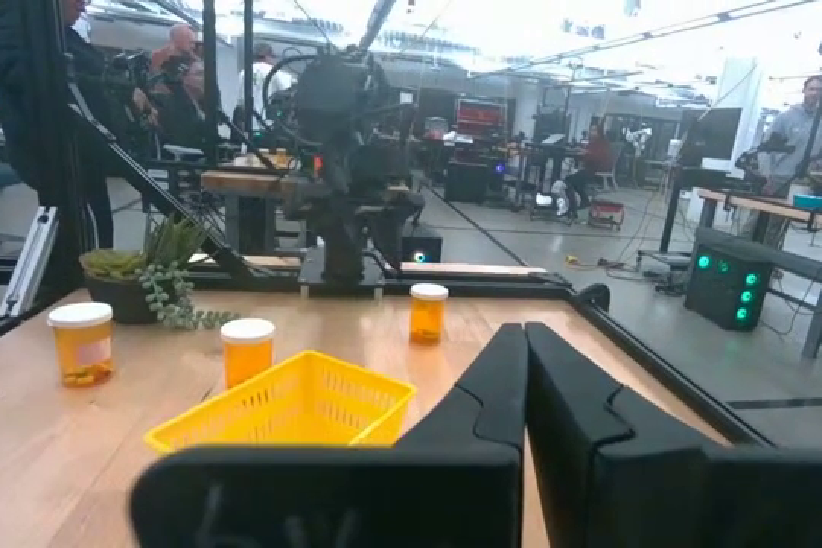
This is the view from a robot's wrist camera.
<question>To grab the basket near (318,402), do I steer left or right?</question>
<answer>left</answer>
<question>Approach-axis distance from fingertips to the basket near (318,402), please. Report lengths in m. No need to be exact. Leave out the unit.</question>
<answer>0.26</answer>
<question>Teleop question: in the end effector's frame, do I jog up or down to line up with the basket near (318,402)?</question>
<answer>down</answer>
